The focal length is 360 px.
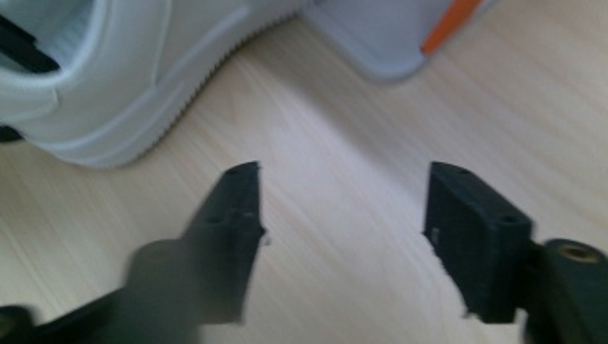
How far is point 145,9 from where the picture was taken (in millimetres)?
157

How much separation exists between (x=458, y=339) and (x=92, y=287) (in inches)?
8.23

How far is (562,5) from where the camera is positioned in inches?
8.89

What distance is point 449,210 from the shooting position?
0.283 feet

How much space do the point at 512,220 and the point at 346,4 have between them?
21.0cm

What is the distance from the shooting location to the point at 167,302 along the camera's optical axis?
0.057 metres

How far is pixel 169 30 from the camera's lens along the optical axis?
0.176 meters

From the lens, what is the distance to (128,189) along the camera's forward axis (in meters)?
0.228

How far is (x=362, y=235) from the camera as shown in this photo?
0.204m

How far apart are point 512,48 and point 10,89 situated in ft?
0.897

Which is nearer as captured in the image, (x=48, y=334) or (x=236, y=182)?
(x=48, y=334)

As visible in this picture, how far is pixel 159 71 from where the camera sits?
0.628ft

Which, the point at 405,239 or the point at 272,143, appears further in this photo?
the point at 272,143

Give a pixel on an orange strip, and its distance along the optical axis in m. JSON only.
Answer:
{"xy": [458, 12], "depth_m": 0.197}

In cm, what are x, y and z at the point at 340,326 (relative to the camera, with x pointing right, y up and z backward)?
(2.0, -8.4, -19.3)

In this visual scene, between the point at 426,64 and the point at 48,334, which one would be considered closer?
the point at 48,334

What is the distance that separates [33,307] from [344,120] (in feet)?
0.715

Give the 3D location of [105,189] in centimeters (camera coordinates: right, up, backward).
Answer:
(-12.6, -1.1, -22.9)
